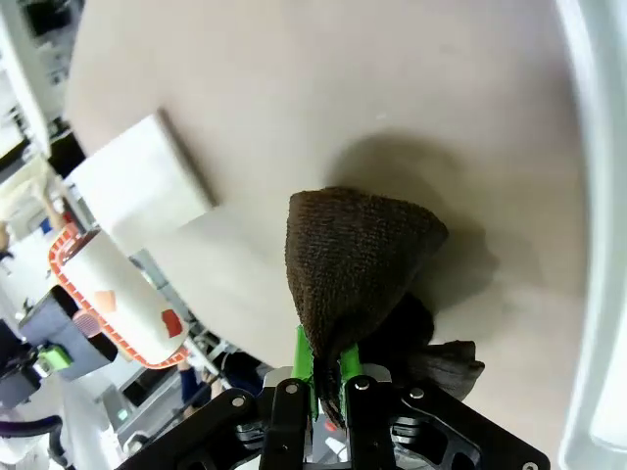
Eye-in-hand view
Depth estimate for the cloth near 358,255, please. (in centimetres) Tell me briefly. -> 11.8 centimeters, roughly.
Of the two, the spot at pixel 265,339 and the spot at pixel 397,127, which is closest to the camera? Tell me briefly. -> The spot at pixel 397,127 is nearer the lens.
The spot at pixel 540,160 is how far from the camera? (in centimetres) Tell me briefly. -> Close to 11.3 centimeters.
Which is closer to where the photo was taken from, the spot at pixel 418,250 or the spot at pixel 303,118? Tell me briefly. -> The spot at pixel 418,250, by the look of it.
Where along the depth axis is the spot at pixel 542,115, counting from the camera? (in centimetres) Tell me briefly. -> Maybe 10.3 centimeters.
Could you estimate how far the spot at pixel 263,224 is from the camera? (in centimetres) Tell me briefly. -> Maybe 29.2 centimeters.
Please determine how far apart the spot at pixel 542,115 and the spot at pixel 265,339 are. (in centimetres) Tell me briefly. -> It comes to 47.2 centimeters.
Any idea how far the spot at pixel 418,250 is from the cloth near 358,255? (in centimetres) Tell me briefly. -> 2.3 centimeters or so.
